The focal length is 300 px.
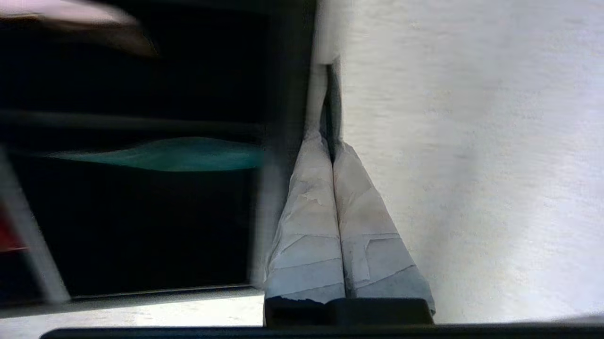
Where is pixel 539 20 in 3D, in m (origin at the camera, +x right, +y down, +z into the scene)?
(0.136, -0.087, 0.173)

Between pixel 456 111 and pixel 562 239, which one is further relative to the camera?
pixel 562 239

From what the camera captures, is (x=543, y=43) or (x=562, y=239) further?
(x=562, y=239)

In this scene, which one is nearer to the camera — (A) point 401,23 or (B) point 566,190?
(A) point 401,23

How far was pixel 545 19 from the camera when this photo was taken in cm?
17.4

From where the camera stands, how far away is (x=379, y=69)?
0.17 meters

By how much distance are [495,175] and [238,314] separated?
0.658 ft

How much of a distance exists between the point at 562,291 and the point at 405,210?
20.4 cm

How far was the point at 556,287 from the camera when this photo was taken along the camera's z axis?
0.889 feet

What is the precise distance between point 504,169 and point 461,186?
0.03 m

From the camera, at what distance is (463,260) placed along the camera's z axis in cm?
23.0

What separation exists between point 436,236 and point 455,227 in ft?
0.05

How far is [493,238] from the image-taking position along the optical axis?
0.23 metres

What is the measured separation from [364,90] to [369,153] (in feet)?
0.12

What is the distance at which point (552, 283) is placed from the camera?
0.27 metres

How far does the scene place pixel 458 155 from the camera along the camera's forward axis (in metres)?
0.19

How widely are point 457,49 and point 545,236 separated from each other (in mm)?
177

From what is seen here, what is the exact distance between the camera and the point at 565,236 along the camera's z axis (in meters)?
0.25

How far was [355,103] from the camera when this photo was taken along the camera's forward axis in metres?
0.17

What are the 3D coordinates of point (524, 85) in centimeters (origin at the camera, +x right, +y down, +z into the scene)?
(13.8, -5.3, 18.6)

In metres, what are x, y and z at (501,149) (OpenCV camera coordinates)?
(0.132, -0.014, 0.200)
